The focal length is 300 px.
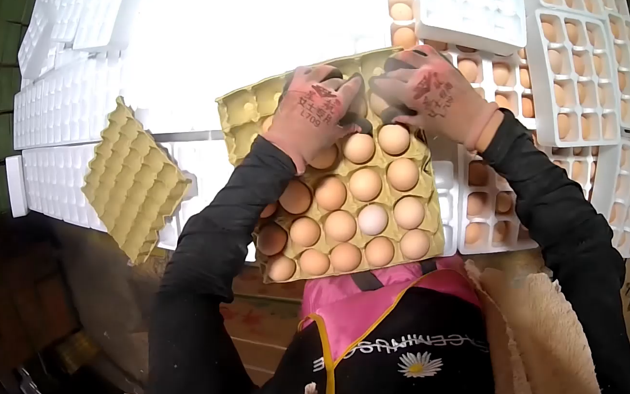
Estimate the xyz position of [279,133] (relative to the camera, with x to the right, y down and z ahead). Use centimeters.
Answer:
(-3.7, -6.5, 30.2)

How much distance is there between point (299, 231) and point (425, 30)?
379 mm

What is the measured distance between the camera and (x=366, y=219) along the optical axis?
0.398m

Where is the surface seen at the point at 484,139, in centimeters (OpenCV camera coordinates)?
(17.0, -5.7, 26.0)

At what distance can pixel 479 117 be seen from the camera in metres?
0.261

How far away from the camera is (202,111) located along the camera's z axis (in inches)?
21.24

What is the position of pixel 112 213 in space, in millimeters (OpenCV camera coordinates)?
(-505, 48, 614)

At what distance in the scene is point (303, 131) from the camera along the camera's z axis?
0.295 metres

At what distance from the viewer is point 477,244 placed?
51.7cm

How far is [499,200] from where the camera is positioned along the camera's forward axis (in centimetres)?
46.9

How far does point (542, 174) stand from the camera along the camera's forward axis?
239mm

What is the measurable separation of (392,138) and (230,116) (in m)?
0.237

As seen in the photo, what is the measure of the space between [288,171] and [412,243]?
195 mm

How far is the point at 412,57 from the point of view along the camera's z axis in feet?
0.952

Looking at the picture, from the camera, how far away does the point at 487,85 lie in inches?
16.89
